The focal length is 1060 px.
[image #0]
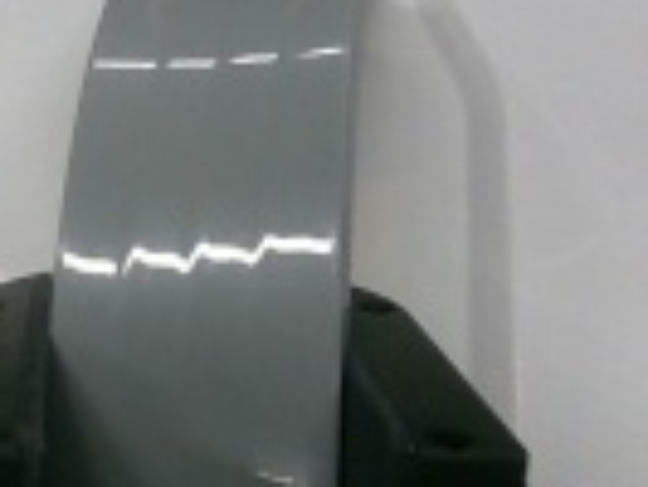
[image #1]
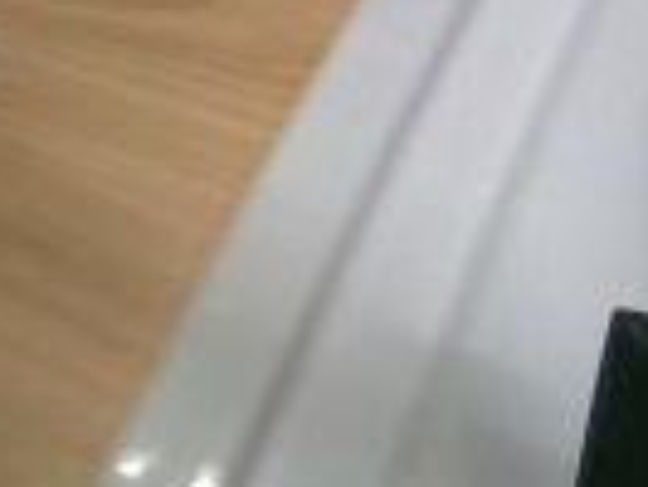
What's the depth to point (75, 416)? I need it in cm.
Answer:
15.2
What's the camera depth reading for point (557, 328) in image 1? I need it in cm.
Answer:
16.7
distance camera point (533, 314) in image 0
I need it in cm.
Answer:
15.6
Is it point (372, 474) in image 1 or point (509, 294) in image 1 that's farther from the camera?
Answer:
point (509, 294) in image 1
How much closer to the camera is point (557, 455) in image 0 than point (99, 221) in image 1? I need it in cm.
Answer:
4.0
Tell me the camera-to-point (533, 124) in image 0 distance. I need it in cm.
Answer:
18.8
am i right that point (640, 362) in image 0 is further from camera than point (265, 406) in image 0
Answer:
Yes
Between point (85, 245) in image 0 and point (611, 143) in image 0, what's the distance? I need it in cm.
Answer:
11.2
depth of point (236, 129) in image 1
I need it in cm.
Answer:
18.8
